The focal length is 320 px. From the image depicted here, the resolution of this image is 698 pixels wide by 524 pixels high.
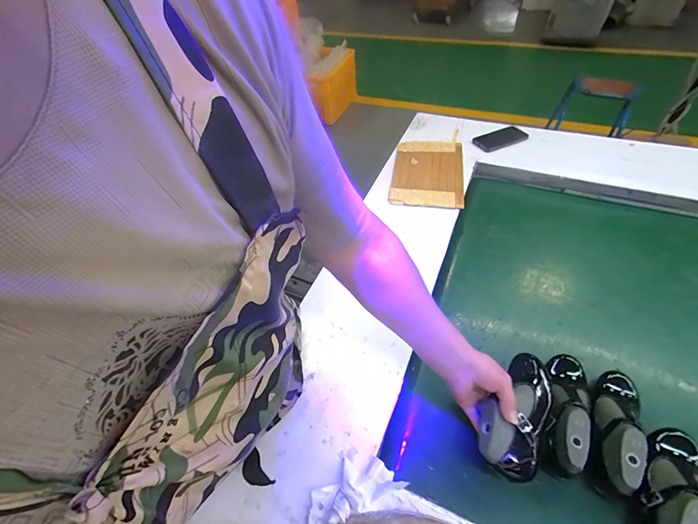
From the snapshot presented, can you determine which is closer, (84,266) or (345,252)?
(84,266)

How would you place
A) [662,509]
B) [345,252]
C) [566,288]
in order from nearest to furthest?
[345,252] < [662,509] < [566,288]

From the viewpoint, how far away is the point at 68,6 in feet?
0.413

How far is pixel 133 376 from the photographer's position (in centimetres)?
18.9

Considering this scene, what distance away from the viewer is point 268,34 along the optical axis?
0.207 meters

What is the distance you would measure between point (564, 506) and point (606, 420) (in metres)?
0.145

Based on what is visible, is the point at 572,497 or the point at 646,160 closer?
the point at 572,497

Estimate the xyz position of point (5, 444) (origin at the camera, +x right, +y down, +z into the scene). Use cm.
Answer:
(-14.9, 7.9, 14.0)

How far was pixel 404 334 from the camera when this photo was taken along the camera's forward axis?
1.479 feet

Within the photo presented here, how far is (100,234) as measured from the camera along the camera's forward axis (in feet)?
0.447

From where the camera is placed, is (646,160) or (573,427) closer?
(573,427)

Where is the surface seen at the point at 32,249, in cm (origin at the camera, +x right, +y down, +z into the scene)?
(-11.9, -0.5, 12.2)

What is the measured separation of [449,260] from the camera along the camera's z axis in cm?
79.7

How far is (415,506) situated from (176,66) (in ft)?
1.815

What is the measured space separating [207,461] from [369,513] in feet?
0.997

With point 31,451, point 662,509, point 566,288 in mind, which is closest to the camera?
point 31,451

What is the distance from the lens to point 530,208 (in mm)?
905

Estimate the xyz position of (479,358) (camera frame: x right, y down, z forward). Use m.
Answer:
(0.197, 0.146, 0.489)

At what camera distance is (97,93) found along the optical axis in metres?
0.134

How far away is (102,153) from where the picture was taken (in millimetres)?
137

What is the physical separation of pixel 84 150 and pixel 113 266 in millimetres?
49

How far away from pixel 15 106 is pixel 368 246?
1.023 feet

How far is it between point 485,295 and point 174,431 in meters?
0.684
